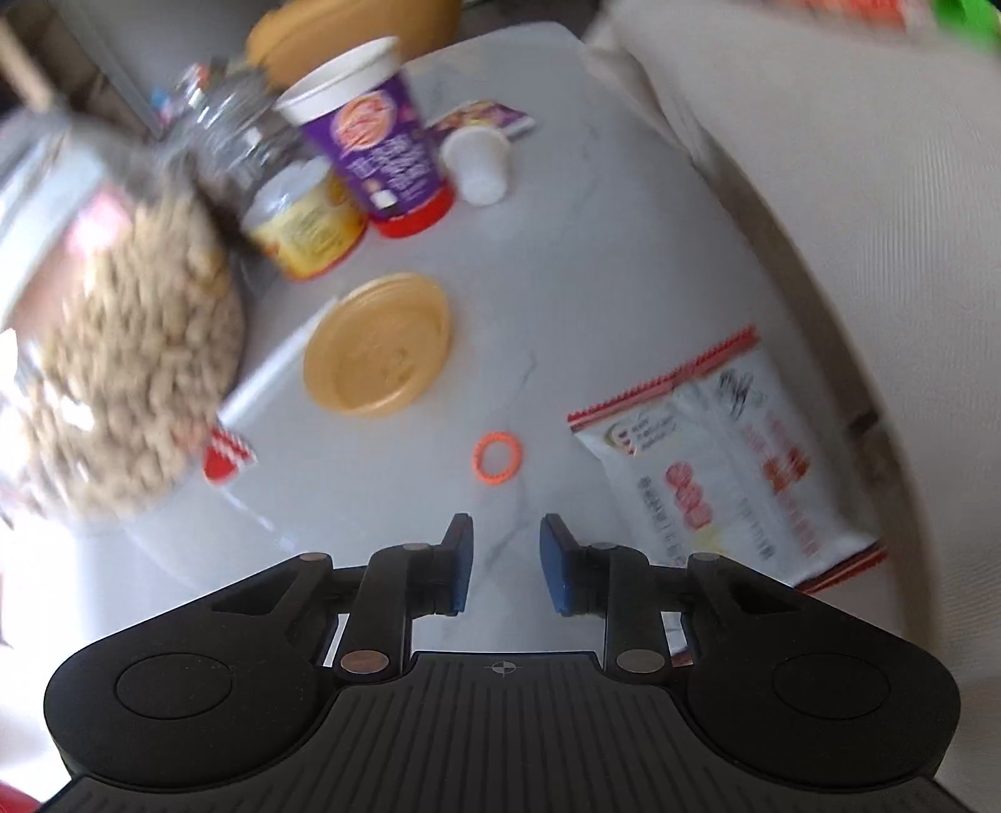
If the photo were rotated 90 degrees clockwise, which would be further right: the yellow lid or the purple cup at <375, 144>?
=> the purple cup
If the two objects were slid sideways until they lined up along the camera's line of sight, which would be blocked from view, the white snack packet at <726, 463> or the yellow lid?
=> the yellow lid
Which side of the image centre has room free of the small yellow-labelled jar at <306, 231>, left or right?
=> right
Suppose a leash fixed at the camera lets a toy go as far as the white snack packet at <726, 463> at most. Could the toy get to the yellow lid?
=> no
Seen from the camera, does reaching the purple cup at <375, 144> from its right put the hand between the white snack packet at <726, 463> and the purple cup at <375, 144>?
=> yes
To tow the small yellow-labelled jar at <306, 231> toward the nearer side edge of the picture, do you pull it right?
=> no
